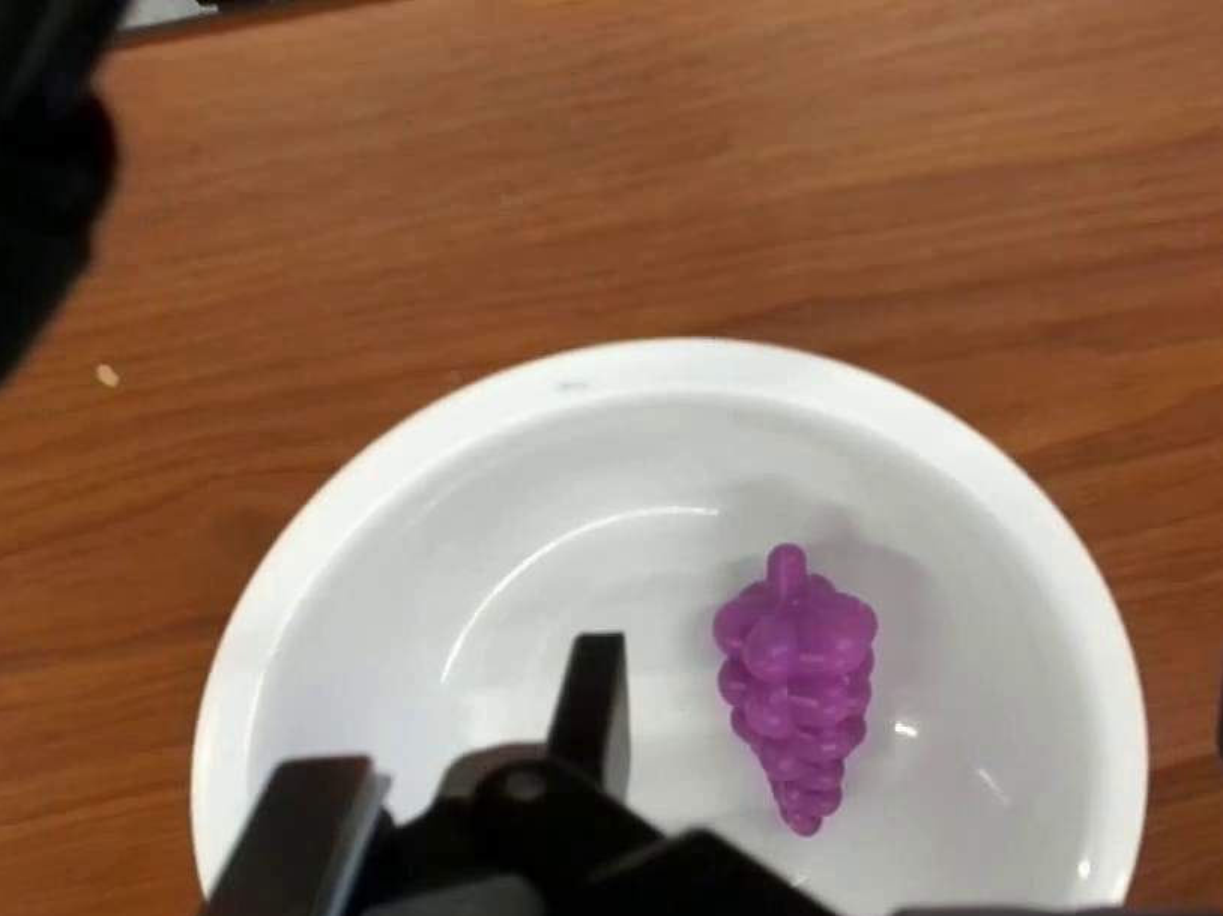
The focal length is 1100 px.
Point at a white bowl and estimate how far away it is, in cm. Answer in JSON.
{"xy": [576, 500], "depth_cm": 27.8}
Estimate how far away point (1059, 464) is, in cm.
30.3
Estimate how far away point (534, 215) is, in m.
0.273
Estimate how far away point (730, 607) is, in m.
0.290
